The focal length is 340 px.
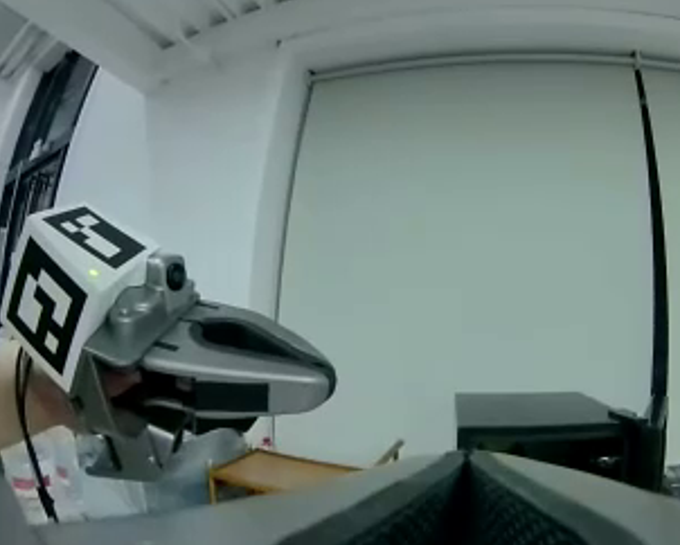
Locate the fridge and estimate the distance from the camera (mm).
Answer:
(552, 426), 529 mm

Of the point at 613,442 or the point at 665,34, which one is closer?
the point at 613,442

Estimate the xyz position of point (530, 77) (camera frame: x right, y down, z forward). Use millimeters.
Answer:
(850, -984, 1352)

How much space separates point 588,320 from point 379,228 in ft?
3.314

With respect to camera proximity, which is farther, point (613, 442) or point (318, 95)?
point (318, 95)

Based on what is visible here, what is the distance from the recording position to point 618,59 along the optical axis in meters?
1.135

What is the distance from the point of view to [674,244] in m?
0.950

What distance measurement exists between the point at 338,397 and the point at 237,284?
2.235 feet

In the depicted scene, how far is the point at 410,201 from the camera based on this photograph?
4.974 feet

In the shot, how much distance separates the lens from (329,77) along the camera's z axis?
6.060 feet

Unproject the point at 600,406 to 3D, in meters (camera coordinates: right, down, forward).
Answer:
(0.594, 0.330, 0.608)

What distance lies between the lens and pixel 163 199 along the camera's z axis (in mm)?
1986

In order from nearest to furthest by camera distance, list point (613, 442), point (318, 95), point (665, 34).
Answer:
point (613, 442) < point (665, 34) < point (318, 95)

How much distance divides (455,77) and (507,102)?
306 mm

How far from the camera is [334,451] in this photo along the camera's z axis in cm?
151.7

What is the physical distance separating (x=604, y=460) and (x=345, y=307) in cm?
121.4

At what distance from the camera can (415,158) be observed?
153.9cm

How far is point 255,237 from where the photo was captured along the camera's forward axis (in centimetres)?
163.3
